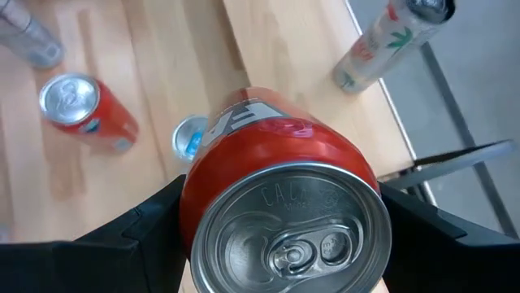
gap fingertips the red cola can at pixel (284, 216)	1.8 inches.
